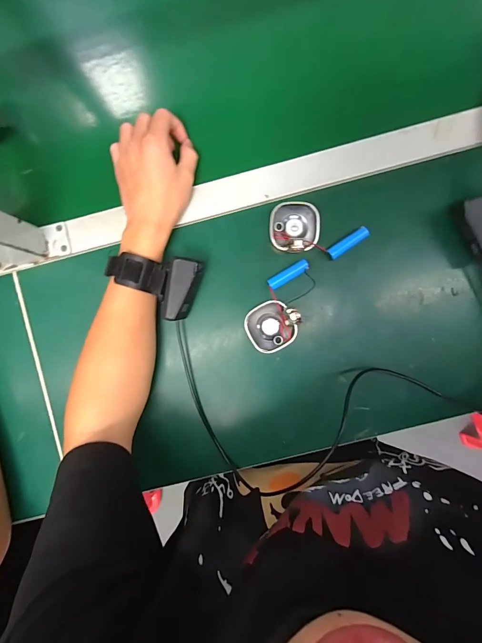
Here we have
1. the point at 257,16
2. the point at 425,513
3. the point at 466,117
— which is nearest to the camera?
the point at 425,513

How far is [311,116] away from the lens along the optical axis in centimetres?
59.9

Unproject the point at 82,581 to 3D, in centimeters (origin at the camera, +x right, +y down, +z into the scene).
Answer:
(-9.9, 16.2, 20.2)

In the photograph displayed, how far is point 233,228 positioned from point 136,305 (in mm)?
142

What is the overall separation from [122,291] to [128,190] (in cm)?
11.3

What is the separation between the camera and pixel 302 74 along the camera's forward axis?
569 millimetres

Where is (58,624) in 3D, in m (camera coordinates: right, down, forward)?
(-0.106, 0.176, 0.188)

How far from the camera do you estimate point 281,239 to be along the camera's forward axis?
37.9cm

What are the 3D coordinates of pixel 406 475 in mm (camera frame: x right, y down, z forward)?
(153, 142, 298)

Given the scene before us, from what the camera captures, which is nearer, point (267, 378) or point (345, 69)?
point (267, 378)

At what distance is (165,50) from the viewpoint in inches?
21.26

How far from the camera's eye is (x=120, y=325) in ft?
1.111

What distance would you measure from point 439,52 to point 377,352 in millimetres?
468

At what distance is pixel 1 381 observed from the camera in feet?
1.293

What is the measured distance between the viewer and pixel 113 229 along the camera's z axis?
0.389 metres

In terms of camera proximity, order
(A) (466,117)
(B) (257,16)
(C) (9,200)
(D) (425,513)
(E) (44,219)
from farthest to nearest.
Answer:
(B) (257,16) → (E) (44,219) → (C) (9,200) → (A) (466,117) → (D) (425,513)

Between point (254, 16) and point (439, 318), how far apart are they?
0.554 meters

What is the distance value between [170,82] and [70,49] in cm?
15.6

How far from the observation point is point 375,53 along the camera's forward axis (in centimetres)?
52.1

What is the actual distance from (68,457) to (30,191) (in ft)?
1.150

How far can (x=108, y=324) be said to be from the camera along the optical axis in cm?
33.7

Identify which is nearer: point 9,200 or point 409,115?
point 9,200

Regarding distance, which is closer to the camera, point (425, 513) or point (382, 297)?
point (425, 513)
